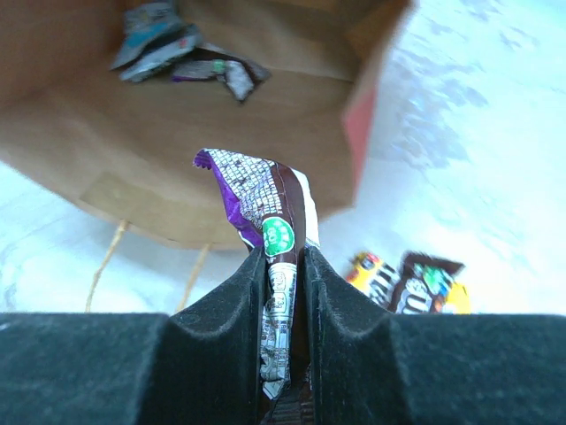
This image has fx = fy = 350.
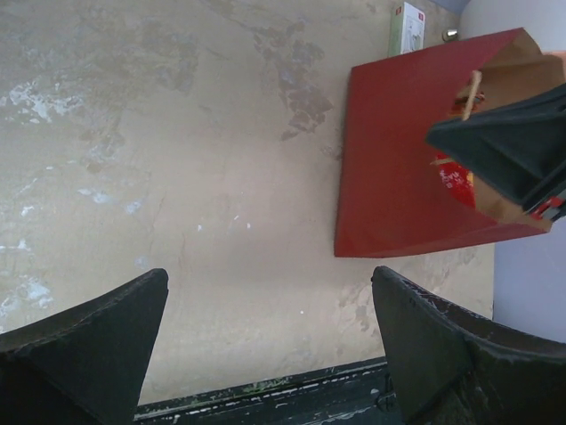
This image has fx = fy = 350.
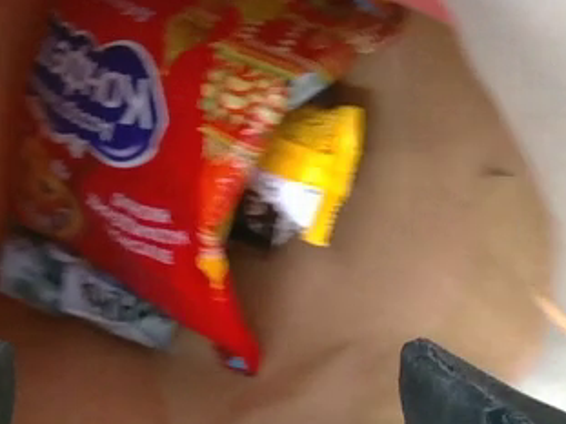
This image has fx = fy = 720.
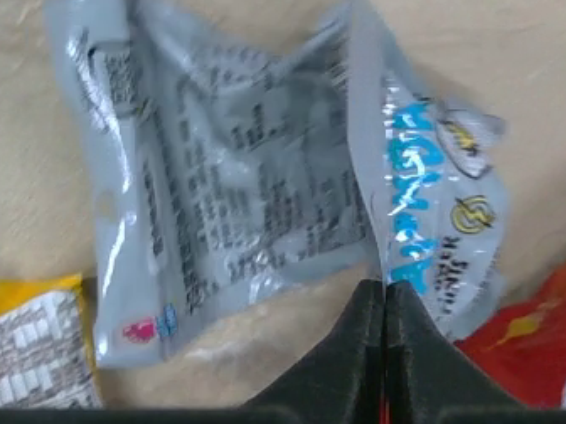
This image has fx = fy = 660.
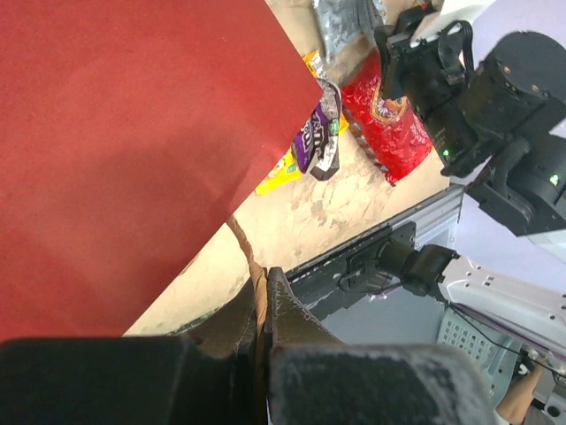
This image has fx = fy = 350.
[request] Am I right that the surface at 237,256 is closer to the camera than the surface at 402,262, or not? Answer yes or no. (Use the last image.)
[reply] Yes.
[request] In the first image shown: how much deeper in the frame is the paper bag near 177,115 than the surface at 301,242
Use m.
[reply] 0.236
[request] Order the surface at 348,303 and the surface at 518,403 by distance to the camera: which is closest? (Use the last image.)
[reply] surface at 348,303
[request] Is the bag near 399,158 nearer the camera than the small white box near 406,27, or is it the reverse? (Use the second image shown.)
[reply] bag
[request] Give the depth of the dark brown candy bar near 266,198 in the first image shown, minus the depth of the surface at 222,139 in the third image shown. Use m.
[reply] -0.171
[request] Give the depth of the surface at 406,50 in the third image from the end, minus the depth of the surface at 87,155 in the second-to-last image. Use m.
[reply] 0.161
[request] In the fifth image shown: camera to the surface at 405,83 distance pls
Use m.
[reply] 0.344
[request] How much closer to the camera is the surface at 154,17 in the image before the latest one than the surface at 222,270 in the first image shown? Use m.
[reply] 0.162
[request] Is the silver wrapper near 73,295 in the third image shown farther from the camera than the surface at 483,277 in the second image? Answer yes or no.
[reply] No.
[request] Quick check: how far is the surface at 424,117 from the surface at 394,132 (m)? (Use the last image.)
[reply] 0.178
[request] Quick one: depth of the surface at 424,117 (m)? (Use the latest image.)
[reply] 0.332
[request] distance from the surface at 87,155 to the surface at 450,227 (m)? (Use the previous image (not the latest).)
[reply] 0.088
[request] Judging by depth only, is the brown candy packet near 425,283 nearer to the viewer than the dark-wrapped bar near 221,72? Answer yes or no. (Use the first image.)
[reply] Yes.
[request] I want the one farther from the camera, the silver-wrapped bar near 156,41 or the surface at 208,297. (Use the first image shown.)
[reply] silver-wrapped bar near 156,41
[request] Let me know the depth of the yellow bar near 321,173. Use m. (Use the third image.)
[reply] 0.340
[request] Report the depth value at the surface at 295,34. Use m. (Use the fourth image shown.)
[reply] 0.186
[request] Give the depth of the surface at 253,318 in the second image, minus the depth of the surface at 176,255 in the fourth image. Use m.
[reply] 0.331
